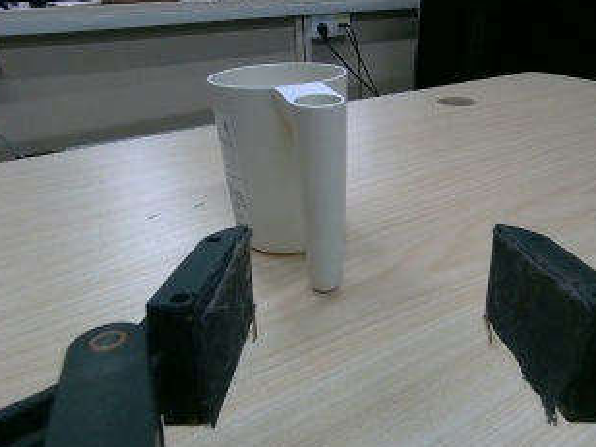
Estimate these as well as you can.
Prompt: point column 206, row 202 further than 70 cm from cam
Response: Nope

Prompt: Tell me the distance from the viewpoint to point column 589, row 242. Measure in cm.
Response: About 23.5 cm.

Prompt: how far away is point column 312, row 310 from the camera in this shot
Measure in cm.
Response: Roughly 20.6 cm from the viewpoint.

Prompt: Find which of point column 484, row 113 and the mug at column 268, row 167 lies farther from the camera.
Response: The farther one is point column 484, row 113.

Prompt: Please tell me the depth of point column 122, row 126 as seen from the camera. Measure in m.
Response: About 1.597 m.

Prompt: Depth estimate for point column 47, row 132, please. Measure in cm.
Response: About 150.5 cm.

